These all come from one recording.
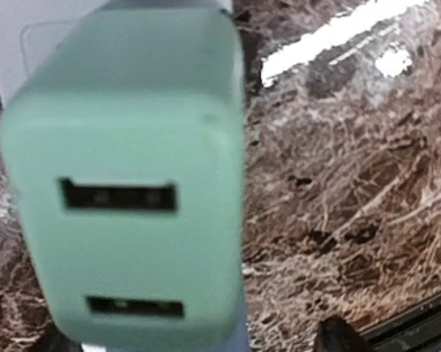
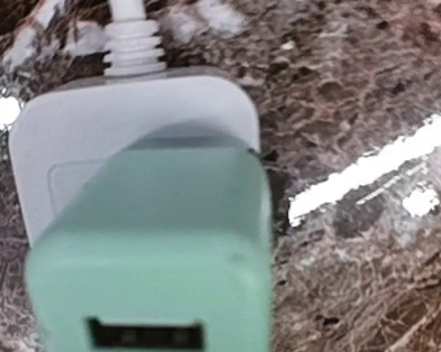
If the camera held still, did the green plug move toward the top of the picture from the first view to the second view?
No
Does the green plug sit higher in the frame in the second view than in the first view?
No
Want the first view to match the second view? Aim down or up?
Up
